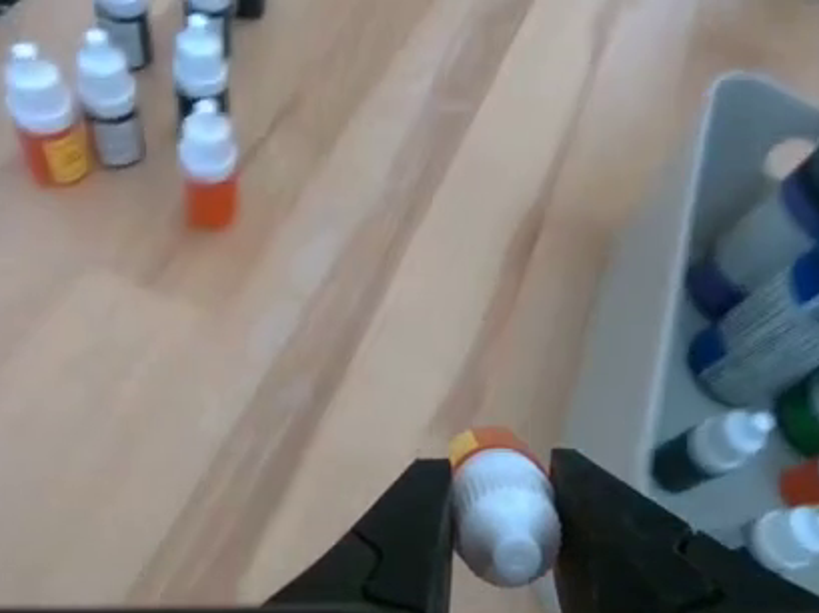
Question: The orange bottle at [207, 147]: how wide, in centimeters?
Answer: 1.7

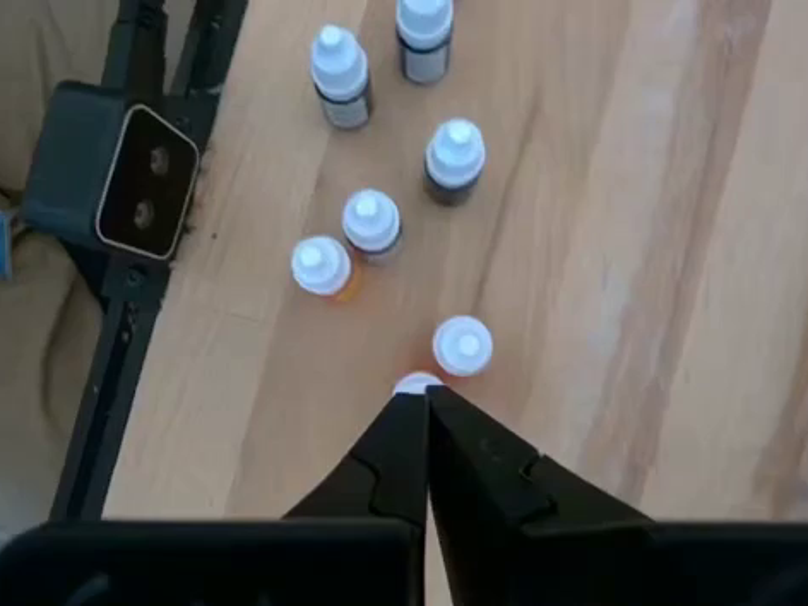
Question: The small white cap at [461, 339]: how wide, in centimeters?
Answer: 1.7

